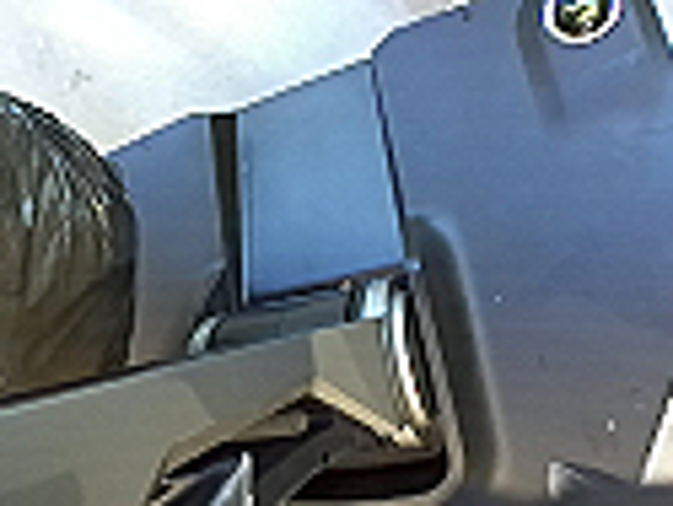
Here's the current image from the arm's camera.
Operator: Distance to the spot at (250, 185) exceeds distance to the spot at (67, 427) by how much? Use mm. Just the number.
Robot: 376
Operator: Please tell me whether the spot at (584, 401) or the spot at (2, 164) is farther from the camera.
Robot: spot at (584, 401)
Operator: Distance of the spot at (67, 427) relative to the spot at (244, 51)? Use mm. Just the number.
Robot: 782
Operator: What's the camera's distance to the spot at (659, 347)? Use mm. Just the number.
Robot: 337
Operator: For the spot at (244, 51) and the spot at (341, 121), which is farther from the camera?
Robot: spot at (244, 51)
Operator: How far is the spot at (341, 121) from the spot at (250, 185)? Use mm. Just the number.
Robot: 121
